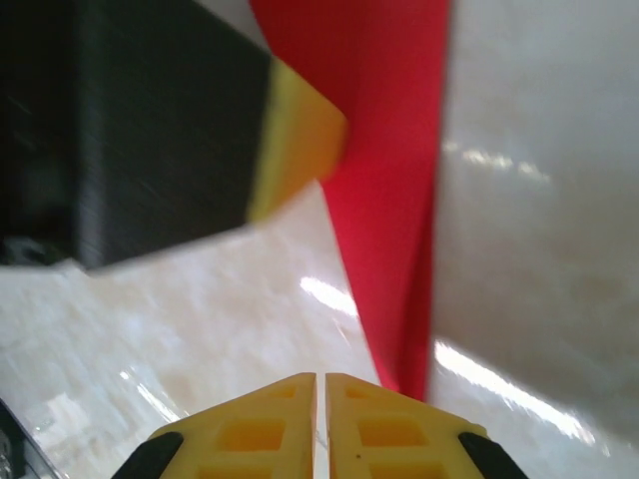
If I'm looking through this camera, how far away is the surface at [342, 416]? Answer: Around 0.069 m.
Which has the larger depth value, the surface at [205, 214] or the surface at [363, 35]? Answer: The surface at [363, 35].
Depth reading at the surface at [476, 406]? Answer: Around 0.104 m.
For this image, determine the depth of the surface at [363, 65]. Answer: Around 0.103 m.
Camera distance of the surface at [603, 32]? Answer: Around 0.076 m.
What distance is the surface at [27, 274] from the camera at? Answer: Around 0.250 m.
